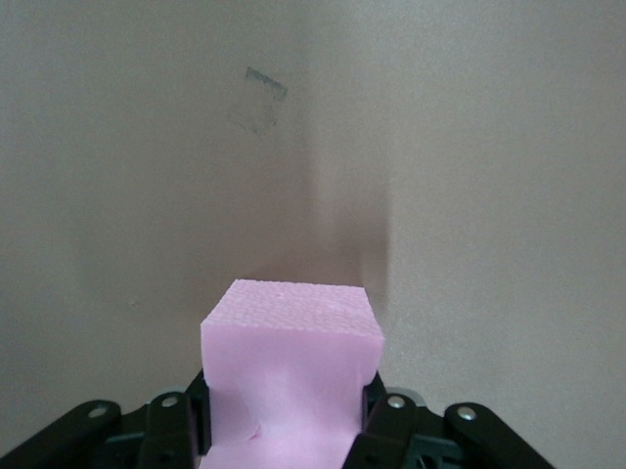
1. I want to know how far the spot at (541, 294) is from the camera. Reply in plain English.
Close to 17.6 centimeters.
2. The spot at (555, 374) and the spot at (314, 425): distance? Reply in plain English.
approx 13.0 centimeters
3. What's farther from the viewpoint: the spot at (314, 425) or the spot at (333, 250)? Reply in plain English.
The farther one is the spot at (333, 250).
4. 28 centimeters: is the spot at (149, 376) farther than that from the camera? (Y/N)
N.
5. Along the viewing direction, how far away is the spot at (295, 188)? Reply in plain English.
17.2 centimeters, roughly.
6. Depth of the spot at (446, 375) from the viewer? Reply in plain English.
Somewhere near 18.3 centimeters.
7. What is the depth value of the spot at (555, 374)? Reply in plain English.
18.2 centimeters, roughly.
